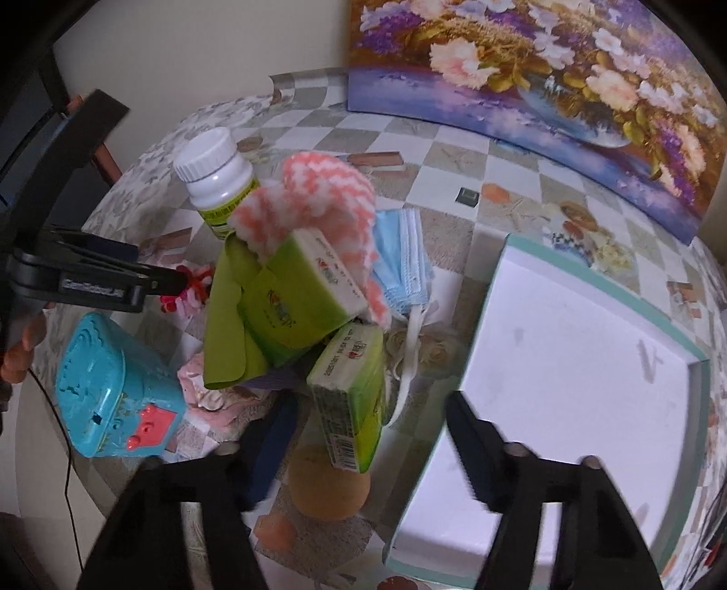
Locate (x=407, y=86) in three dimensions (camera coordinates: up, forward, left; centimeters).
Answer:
(31.1, 27.3, -5.3)

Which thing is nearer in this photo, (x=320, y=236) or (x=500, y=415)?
(x=320, y=236)

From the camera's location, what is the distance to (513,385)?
0.17 metres

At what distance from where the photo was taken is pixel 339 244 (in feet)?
0.45

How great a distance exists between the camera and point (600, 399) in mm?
153

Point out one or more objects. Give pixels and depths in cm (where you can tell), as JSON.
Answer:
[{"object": "flower painting", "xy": [535, 77]}, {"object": "green cloth", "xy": [222, 322], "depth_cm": 14.6}, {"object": "green tissue pack", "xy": [352, 390], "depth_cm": 10.2}, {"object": "teal plastic box", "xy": [109, 381]}, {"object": "blue face mask", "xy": [401, 259], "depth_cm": 18.8}, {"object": "orange sponge ball", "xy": [329, 486], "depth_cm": 14.1}]

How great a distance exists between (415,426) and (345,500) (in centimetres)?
6.4

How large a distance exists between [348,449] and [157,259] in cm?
28.6

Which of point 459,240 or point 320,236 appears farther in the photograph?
point 459,240

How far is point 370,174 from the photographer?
260 mm

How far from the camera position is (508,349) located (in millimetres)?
177

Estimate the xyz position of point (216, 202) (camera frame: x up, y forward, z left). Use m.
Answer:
(0.090, 0.177, 0.117)

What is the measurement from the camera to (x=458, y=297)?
19.8cm

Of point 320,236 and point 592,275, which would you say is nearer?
point 320,236

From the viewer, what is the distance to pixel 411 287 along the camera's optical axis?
18.2cm

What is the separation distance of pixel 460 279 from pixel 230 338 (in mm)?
166

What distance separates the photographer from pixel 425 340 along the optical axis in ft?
0.62

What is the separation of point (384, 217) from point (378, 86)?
0.26 meters
